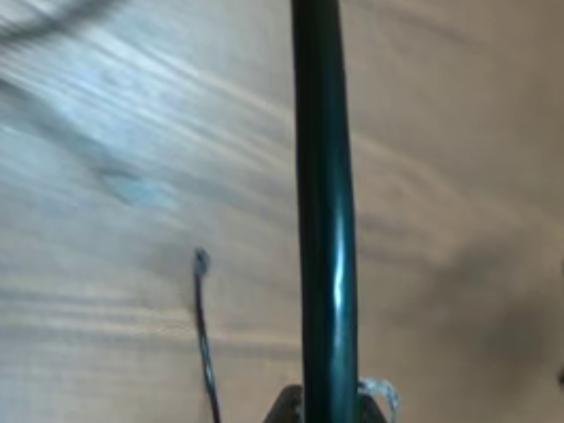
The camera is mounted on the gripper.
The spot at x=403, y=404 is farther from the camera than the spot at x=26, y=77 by 5.6 in.
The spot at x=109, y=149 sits 18.4 in from the camera.
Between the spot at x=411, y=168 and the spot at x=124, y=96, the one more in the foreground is the spot at x=124, y=96.
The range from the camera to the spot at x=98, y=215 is 18.4 in.
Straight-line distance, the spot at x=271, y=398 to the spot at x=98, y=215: 7.5 in.
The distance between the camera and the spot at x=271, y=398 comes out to 21.0 in.
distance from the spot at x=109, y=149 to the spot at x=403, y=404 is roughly 12.6 in
